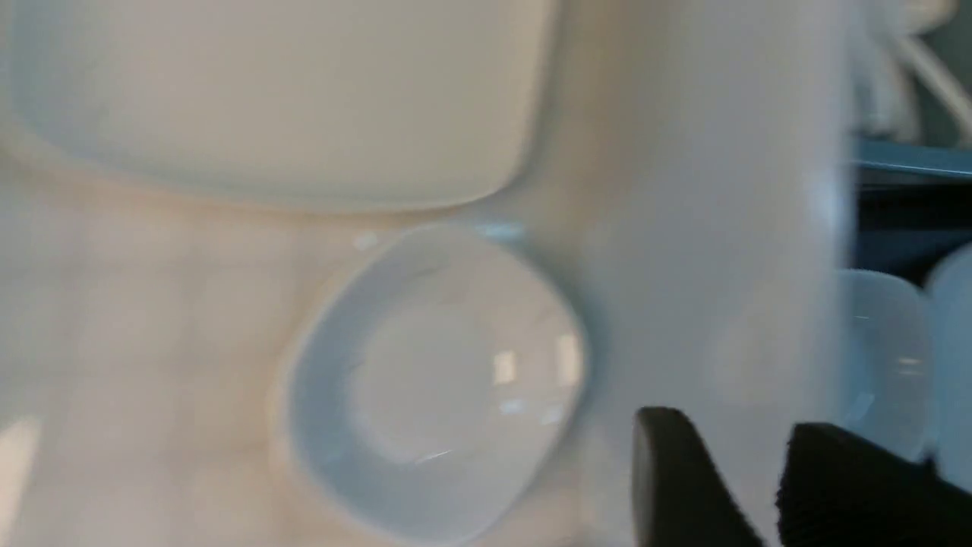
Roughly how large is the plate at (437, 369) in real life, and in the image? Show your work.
Real size ~ 13.6 cm
Edge pixels: (344, 511), (516, 257)
Size in the image = sqrt((516 - 344)**2 + (511 - 257)**2) = 307 px
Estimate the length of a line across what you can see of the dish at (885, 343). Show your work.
Real size ~ 5.0 cm
Edge pixels: (845, 365), (930, 364)
Size in the image = sqrt((930 - 845)**2 + (365 - 364)**2) = 85 px
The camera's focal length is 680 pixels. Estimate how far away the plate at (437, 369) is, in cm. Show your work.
Distance = focal length * real size / size in the image = 680 * 13.6 / 307 = 30.1 cm
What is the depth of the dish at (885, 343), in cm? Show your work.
Distance = focal length * real size / size in the image = 680 * 5.0 / 85 = 40.0 cm
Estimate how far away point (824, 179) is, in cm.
25.6
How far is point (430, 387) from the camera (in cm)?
32.4
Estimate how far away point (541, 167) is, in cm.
37.2
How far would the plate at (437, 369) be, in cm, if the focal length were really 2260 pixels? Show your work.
Distance = focal length * real size / size in the image = 2260 * 13.6 / 307 = 100.1 cm
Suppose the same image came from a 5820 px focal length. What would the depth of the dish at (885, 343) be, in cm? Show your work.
Distance = focal length * real size / size in the image = 5820 * 5.0 / 85 = 342.4 cm
